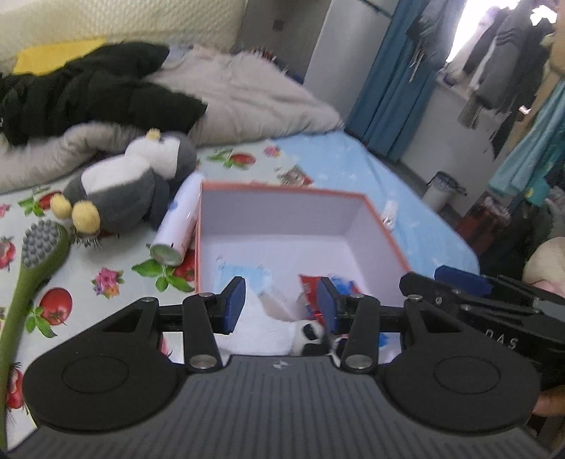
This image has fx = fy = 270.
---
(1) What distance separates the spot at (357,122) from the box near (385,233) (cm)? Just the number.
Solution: 223.7
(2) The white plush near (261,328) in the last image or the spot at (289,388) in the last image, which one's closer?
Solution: spot at (289,388) in the last image
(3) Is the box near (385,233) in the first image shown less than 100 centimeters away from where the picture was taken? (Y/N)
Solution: Y
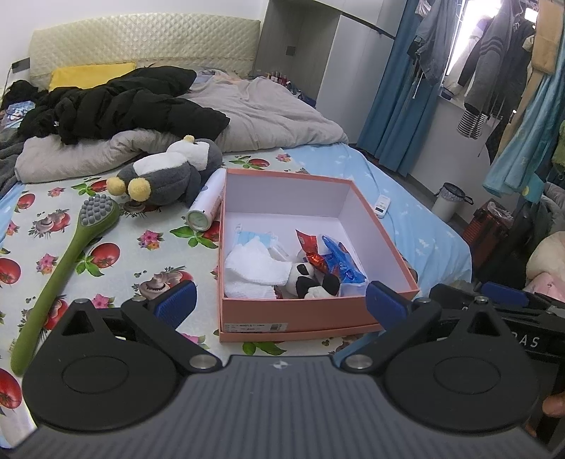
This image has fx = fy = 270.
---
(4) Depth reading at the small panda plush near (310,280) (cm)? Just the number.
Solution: 44.4
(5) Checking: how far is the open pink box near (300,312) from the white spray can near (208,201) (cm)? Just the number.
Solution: 33.4
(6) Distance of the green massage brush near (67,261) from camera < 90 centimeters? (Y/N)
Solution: Y
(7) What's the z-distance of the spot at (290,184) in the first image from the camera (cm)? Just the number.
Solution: 65.5
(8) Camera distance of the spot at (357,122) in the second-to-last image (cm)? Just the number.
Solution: 236.1
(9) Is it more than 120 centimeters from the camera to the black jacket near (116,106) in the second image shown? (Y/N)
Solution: N
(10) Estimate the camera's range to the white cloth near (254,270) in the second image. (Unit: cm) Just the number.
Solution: 44.4
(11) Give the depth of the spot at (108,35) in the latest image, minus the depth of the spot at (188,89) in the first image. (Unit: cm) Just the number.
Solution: 46.3
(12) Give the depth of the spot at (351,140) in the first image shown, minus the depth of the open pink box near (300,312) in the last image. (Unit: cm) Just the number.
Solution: 62.5
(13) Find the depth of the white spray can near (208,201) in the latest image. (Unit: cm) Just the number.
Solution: 56.6
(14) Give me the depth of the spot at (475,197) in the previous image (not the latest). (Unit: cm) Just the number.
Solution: 177.1
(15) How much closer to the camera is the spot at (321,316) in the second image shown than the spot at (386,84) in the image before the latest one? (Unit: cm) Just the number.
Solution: 164.4
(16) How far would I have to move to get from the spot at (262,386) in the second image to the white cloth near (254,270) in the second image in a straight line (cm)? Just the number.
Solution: 39.9
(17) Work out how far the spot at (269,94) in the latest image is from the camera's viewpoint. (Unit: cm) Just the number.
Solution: 125.3
